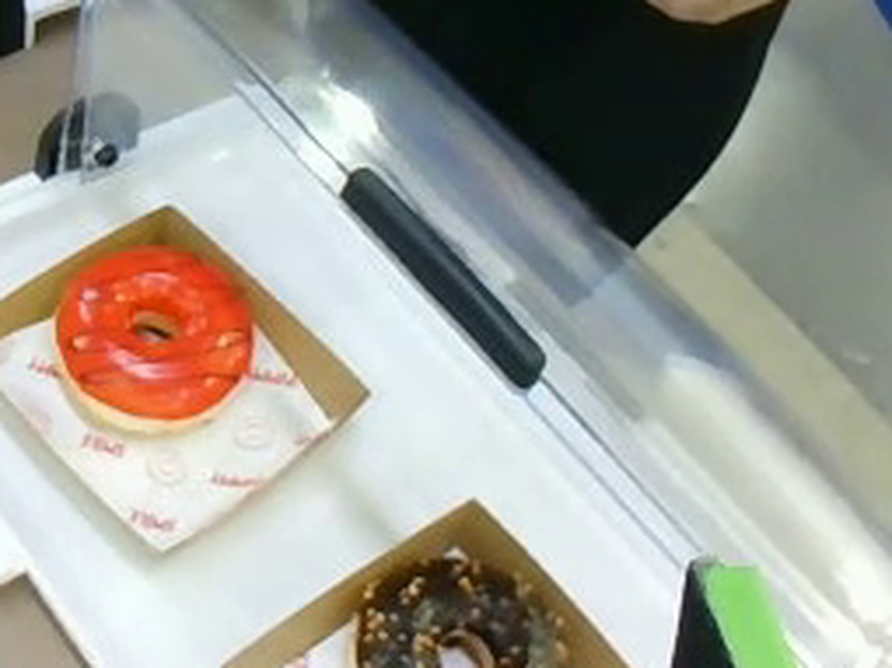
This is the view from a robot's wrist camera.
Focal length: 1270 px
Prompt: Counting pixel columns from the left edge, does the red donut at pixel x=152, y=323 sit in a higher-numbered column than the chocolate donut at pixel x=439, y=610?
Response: no

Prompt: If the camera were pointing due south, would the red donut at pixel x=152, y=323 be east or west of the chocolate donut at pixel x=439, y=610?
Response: east

